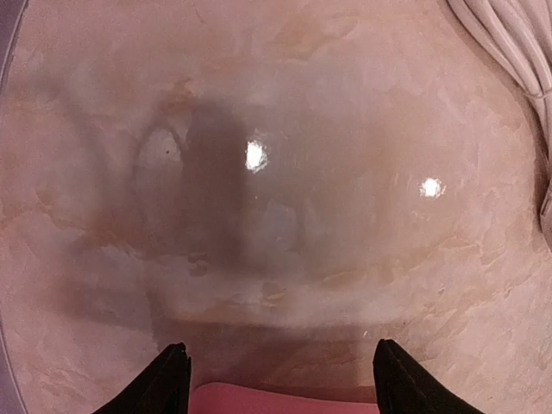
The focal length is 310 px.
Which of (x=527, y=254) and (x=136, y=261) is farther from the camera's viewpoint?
(x=527, y=254)

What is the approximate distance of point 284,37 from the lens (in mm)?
96

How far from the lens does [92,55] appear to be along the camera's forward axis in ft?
0.279

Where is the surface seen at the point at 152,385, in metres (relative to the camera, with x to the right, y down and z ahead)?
(-0.033, 0.047, 0.067)

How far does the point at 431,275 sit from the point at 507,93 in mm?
101

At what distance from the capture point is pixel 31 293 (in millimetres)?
92

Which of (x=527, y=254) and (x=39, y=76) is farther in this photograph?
(x=527, y=254)

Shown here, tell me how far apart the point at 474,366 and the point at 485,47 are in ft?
0.575

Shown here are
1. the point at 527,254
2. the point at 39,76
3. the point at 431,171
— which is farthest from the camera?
the point at 527,254

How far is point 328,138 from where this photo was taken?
10.4 cm

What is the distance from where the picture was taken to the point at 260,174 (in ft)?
0.334

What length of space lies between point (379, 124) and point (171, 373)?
11.1 cm

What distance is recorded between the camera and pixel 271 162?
10.2 cm

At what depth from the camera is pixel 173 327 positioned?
0.104m

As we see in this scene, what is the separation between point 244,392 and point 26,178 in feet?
0.396

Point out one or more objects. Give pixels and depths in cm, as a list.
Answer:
- pink block [276, 401]: 11.2 cm

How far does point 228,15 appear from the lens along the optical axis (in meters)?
0.092

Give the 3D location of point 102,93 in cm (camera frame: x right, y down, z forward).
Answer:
(-6.0, -3.9, 8.8)
